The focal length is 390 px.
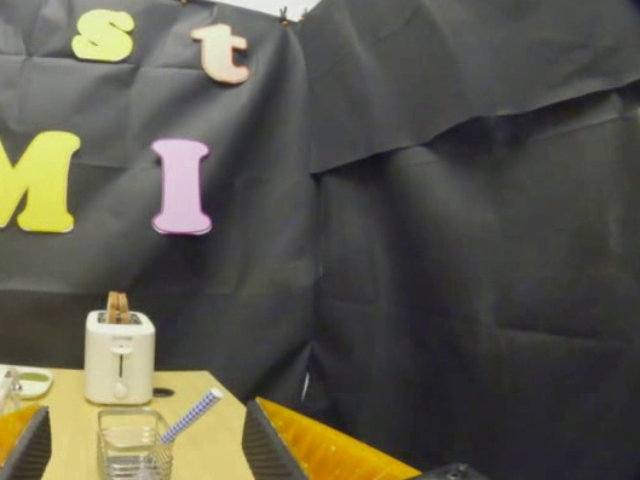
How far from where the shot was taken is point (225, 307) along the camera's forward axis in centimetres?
106.5

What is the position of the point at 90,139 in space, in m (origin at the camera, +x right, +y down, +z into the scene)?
(-0.596, -0.329, 0.892)

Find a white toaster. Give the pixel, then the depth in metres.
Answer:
[119, 357], 0.549 metres

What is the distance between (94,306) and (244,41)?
1145mm

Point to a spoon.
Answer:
(190,414)

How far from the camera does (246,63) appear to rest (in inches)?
48.07

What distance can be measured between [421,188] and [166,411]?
74.9 centimetres

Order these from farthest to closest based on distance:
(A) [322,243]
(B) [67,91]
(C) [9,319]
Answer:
(A) [322,243] > (B) [67,91] > (C) [9,319]

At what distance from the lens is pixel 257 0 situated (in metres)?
1.322

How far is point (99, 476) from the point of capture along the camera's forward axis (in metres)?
0.278

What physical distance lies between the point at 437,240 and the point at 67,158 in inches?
37.26

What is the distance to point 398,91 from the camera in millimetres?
939

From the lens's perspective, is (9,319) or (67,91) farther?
(67,91)

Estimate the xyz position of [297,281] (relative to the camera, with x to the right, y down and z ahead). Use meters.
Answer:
(-0.067, 0.139, 1.163)

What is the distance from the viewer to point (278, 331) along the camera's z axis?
112.3cm

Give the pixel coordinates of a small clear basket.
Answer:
[132, 456]

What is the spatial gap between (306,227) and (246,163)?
28.6 cm

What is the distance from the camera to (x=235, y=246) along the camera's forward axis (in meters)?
1.103

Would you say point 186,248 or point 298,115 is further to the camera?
point 298,115

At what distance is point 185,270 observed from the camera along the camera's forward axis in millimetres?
1010
